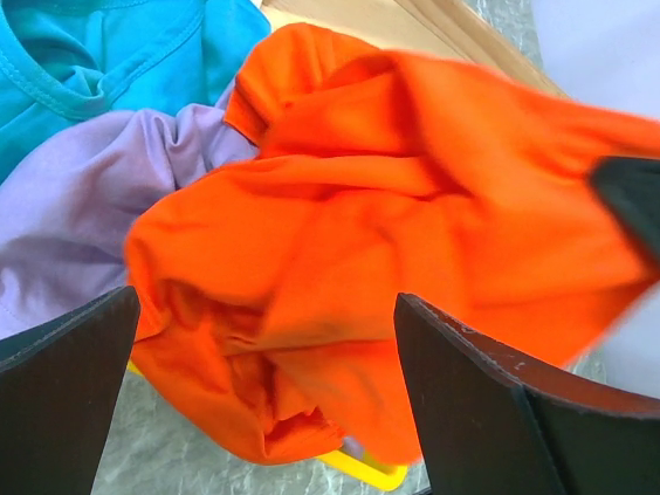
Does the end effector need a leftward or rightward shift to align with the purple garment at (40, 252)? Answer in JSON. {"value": "left"}
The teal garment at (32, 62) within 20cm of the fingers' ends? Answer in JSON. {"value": true}
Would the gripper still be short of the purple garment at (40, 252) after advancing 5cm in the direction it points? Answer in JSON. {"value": true}
